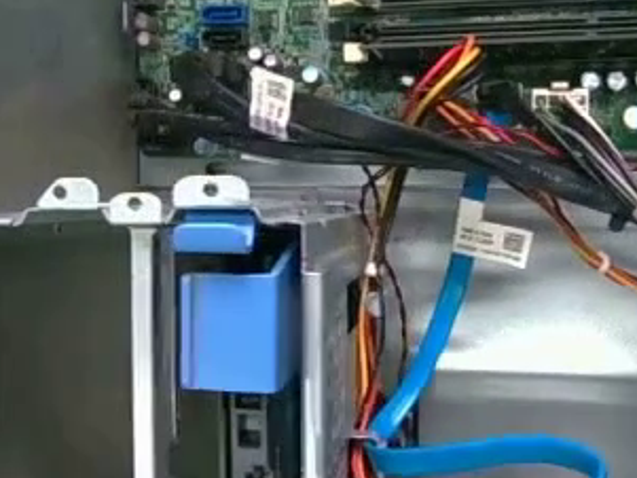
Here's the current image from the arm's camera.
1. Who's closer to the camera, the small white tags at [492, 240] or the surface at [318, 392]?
Going with the surface at [318, 392].
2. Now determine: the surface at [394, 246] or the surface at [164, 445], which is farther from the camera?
I'd go with the surface at [394, 246].
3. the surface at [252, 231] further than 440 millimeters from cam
nope
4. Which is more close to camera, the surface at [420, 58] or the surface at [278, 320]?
The surface at [278, 320] is closer to the camera.
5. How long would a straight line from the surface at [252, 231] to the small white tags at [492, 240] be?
approx 113 millimeters
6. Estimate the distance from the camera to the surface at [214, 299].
That's 185 millimeters.
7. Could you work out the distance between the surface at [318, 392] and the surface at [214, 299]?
That's roughly 33 millimeters.
